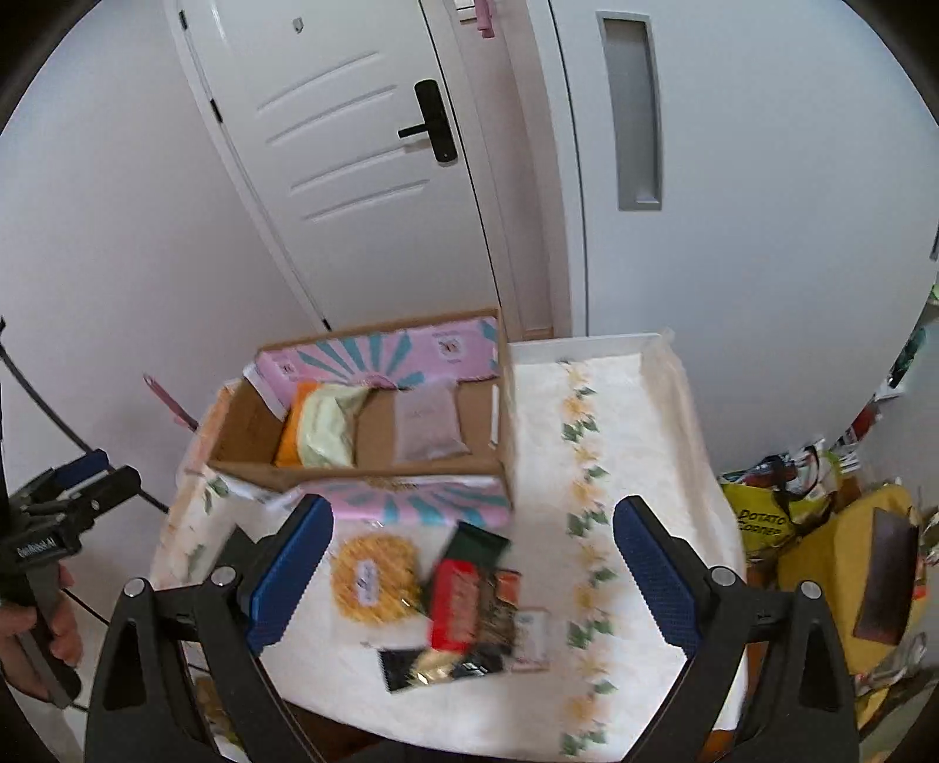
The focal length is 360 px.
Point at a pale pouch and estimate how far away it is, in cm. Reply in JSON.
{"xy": [426, 426], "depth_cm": 35.6}
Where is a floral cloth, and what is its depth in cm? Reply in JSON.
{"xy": [587, 470], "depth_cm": 32.8}
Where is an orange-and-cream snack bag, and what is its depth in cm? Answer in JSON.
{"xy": [323, 426], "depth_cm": 37.2}
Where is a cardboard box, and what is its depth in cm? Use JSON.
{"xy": [361, 469], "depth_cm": 25.8}
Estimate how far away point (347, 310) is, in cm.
141.3
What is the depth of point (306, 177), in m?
0.95
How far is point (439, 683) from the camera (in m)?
0.23
